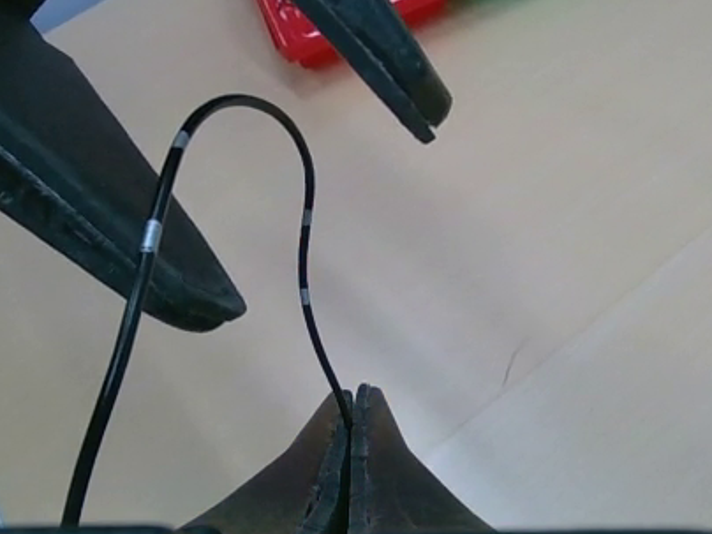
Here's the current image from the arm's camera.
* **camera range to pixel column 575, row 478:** 9.7in
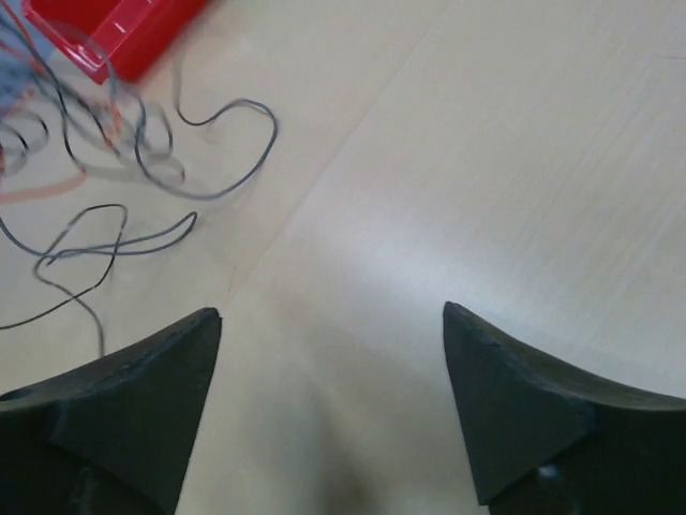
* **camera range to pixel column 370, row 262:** 6.9in
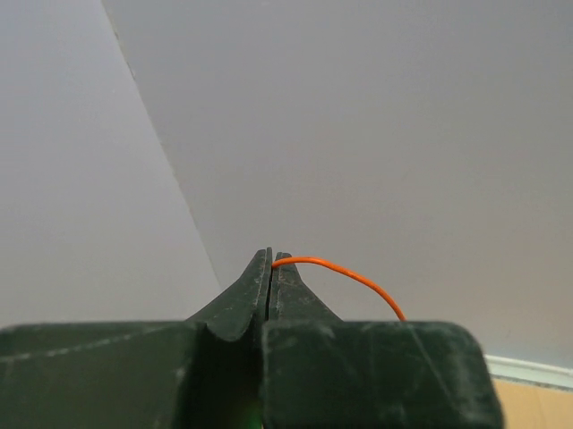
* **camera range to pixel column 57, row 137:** 14.4in
